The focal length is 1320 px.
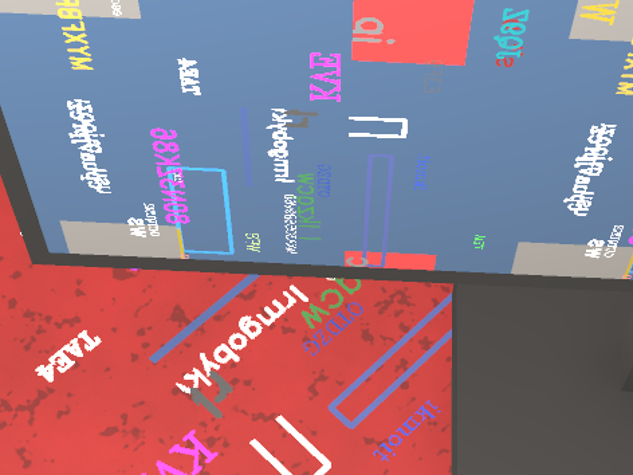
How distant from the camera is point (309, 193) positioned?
49.3cm

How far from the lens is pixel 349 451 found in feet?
2.092

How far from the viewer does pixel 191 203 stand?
19.79 inches

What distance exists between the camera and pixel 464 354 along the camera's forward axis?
0.654 meters

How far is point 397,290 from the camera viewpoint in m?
0.685

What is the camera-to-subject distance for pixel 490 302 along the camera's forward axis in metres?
0.670

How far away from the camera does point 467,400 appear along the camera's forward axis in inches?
25.23

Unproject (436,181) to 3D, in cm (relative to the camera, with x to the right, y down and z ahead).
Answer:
(4.4, -2.0, 48.1)

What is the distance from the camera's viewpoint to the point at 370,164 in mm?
474

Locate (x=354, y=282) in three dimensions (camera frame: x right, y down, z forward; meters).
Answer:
(0.020, 0.023, 0.687)

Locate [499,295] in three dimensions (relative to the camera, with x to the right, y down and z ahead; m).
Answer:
(0.094, 0.030, 0.672)

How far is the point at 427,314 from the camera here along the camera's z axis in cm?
67.7

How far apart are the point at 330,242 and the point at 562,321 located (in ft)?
0.624
